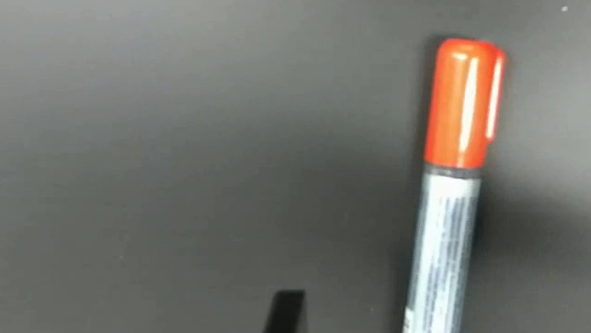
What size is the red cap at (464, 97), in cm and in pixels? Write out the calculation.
True size: about 3.7 cm
Endpoints: (455, 168), (473, 40)
Size in pixels = sqrt((473 - 455)^2 + (168 - 40)^2) = 129 px
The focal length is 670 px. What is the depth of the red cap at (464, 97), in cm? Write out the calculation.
Depth = focal length * true size / size in pixels = 670 * 3.7 / 129 = 19.2 cm
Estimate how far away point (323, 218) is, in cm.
22.7
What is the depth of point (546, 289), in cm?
23.1
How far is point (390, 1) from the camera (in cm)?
20.5
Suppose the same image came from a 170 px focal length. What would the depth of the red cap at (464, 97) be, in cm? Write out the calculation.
Depth = focal length * true size / size in pixels = 170 * 3.7 / 129 = 4.9 cm
